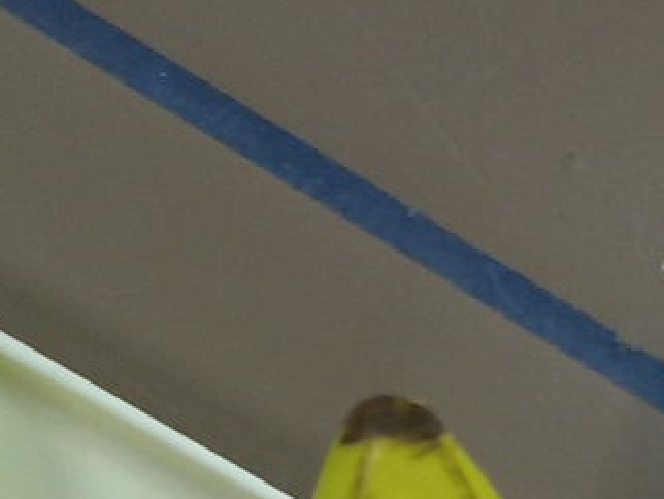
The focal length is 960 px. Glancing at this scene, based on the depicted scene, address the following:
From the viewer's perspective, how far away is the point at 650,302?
210 mm

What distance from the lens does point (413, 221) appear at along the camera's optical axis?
21.0 cm

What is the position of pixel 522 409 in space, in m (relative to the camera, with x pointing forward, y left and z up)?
(0.207, -0.042, -0.035)

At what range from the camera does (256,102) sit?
21.1 centimetres

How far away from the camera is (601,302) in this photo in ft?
0.69

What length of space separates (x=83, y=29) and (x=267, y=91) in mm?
42

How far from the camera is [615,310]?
21.0 centimetres

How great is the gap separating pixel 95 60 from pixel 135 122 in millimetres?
16

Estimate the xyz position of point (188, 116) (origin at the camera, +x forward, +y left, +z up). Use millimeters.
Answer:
(210, 31, 29)

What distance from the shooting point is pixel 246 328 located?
0.676ft

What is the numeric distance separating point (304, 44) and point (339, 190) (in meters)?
0.03

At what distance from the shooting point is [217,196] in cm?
20.9

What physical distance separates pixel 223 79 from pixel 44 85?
0.04m

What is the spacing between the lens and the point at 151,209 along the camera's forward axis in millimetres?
208

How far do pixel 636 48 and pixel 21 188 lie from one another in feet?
0.46

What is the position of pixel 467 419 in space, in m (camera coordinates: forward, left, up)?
(0.206, -0.029, -0.037)

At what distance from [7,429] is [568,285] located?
0.12m

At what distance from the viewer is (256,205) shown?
0.686 feet
